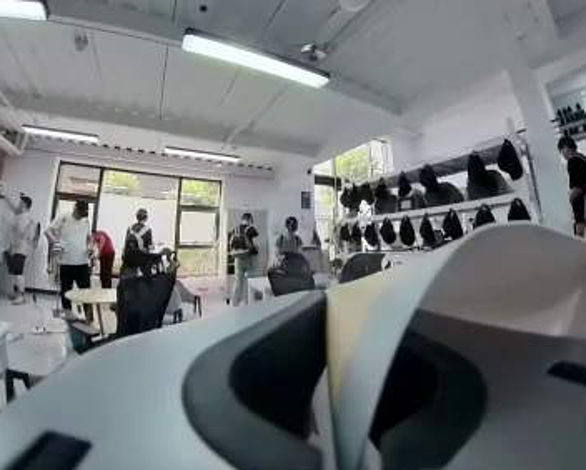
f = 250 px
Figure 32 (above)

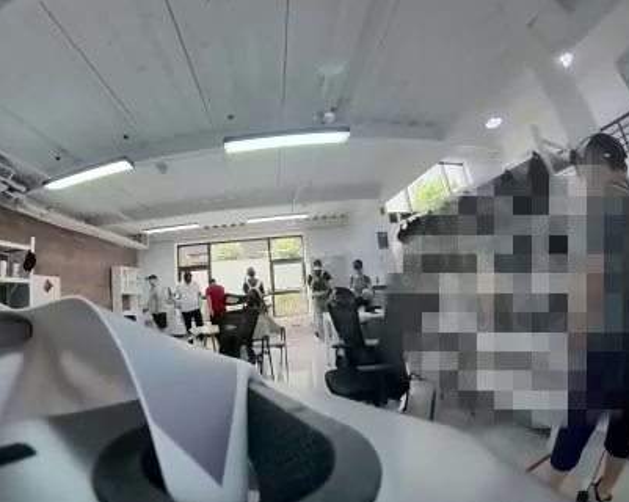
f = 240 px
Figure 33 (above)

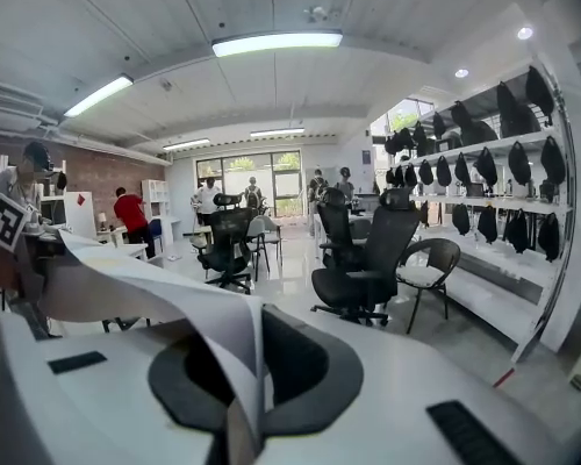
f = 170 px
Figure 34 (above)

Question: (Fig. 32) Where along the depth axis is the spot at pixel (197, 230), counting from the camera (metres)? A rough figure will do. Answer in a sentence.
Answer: The distance between the lens and the spot at pixel (197, 230) is 4.4 m.

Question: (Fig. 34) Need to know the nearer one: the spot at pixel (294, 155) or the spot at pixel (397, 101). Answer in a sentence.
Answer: Checking the spot at pixel (294, 155) against the spot at pixel (397, 101), the one with less depth is the spot at pixel (397, 101).

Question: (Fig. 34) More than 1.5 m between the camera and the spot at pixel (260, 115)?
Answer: yes

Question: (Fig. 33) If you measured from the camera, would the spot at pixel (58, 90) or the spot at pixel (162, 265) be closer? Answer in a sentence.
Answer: Out of the spot at pixel (58, 90) and the spot at pixel (162, 265), closest to the camera is the spot at pixel (58, 90).

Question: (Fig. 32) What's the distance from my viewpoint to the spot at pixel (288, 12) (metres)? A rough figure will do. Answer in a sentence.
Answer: Measured from the camera, the spot at pixel (288, 12) is 1.4 m away.

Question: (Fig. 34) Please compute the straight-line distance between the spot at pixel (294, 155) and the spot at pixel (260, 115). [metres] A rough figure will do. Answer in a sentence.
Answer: The spot at pixel (294, 155) and the spot at pixel (260, 115) sit about 1.6 m from each other.

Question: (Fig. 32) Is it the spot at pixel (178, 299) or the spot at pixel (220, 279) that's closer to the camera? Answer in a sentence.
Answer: Measured from the camera, the closer of the spot at pixel (178, 299) and the spot at pixel (220, 279) is the spot at pixel (178, 299).

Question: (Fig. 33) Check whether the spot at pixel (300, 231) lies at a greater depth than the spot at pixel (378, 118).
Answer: yes

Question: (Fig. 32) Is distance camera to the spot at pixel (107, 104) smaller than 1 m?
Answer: no

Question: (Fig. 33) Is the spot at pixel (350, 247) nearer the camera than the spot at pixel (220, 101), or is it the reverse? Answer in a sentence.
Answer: Measured from the camera, the closer of the spot at pixel (350, 247) and the spot at pixel (220, 101) is the spot at pixel (220, 101).

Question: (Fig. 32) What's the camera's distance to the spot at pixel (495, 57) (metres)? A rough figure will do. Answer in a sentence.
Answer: The camera depth at the spot at pixel (495, 57) is 1.5 m.

